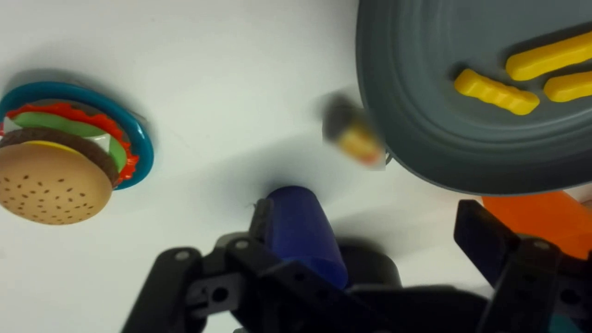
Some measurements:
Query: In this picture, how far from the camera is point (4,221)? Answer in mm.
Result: 306 mm.
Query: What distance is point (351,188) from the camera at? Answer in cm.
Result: Close to 30.8 cm.
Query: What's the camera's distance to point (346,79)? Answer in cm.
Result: Approximately 23.0 cm.
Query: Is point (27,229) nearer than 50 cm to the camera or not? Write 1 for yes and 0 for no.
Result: 1
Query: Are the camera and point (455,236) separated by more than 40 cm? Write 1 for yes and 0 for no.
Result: 0
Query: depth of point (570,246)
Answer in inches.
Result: Somewhere near 9.4 in.
